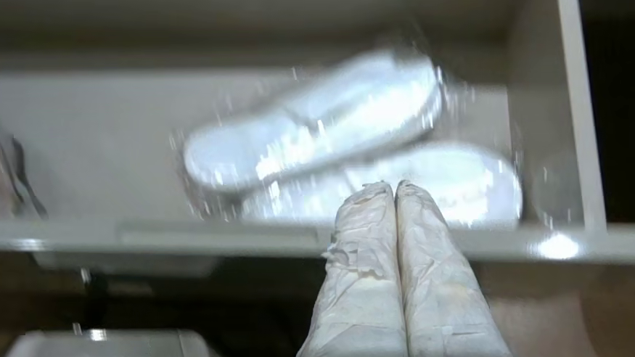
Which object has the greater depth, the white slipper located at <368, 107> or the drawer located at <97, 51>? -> the drawer
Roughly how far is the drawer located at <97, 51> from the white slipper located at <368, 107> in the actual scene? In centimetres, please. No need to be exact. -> 34 centimetres
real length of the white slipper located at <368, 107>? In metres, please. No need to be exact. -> 0.27 metres
